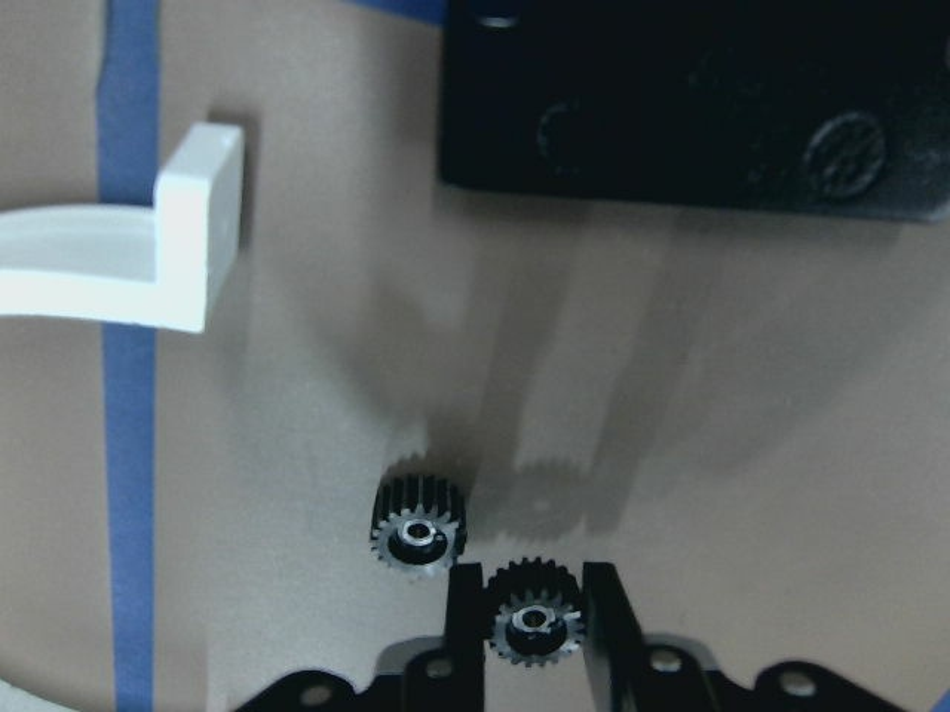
Prompt: Along the gripper frame's vertical axis, how far is the white arc strip at pixel x=193, y=223 from where the gripper points? Reply in plain English.
Response: About 8.3 cm up.

Prompt: sideways and vertical correction to aim the gripper at the flat black plate at pixel x=698, y=103? Reply in plain English.
Response: Move 2.2 cm right and 10.2 cm up to align with the flat black plate at pixel x=698, y=103.

Prompt: how much left or right till im lined up with the white arc strip at pixel x=193, y=223
Reply in plain English.
Response: From here, 5.1 cm left.

Prompt: In a straight line, how far is the small black bearing gear at pixel x=533, y=617 from the fingertips? Reply in plain English.
Response: 1.0 cm from the fingertips.

